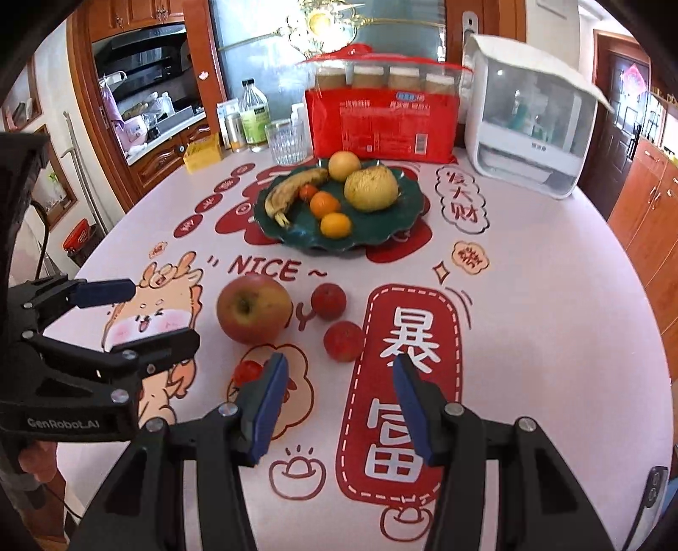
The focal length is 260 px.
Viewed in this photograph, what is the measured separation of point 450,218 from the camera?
0.326 m

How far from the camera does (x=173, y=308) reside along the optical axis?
0.264 m

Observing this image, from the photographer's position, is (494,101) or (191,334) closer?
(191,334)

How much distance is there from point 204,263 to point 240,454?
29.8 cm

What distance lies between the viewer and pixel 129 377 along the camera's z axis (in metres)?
0.072

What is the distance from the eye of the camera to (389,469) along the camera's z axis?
155 millimetres

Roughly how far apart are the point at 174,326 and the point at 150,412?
0.332 feet

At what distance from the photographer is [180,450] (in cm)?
6.1

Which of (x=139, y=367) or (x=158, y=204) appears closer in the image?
(x=139, y=367)

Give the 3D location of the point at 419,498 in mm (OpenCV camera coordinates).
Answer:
(58, 151, 137)

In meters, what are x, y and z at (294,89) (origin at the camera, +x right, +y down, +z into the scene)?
(-0.116, -0.512, 0.503)

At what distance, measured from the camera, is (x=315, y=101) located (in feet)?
1.216

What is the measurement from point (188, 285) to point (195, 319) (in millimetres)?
57

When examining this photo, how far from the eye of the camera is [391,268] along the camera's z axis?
27.6 cm

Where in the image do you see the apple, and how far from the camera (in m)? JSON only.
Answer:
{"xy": [253, 308], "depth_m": 0.195}

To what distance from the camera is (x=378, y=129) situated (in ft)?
1.307

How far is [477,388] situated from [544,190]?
1.474ft

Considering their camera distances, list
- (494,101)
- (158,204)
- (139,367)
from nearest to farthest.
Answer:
(139,367), (494,101), (158,204)
